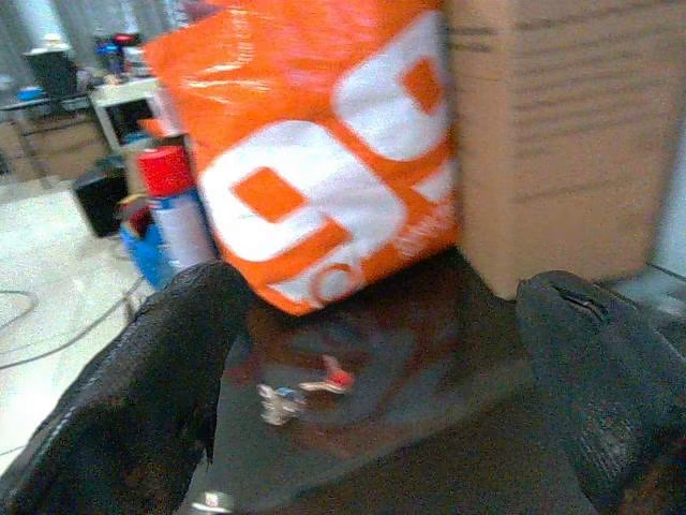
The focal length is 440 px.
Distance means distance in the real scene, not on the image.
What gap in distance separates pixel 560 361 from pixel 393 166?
40.4cm

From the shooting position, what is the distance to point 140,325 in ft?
0.23

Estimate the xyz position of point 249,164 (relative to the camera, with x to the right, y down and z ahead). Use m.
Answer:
(-0.096, -0.096, 0.433)

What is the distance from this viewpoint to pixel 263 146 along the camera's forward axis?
426 mm

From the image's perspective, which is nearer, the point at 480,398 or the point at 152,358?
the point at 152,358

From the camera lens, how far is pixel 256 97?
0.41 metres

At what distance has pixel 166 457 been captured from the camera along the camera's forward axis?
0.07 meters

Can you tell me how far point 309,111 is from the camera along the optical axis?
1.375 feet

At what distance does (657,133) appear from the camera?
15.35 inches

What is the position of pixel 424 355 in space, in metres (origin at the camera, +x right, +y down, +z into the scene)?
(0.079, 0.094, 0.432)

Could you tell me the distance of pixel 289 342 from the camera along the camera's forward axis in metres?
0.49

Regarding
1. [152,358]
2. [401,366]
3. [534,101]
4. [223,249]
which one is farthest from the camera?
[223,249]

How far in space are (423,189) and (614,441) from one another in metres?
0.44

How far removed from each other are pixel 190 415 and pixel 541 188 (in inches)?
15.96

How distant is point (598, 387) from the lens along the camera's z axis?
0.225 feet

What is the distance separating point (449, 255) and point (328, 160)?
224 millimetres

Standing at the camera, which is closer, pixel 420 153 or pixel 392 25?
pixel 392 25

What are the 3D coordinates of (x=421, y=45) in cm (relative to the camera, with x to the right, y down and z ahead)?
(7.6, -21.4, 42.8)

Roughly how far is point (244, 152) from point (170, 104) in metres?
0.10

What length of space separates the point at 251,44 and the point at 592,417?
41.2cm

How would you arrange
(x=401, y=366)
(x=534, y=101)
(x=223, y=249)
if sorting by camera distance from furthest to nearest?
1. (x=223, y=249)
2. (x=401, y=366)
3. (x=534, y=101)

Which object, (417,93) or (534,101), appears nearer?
(534,101)

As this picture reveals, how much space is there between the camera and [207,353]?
7.8 cm
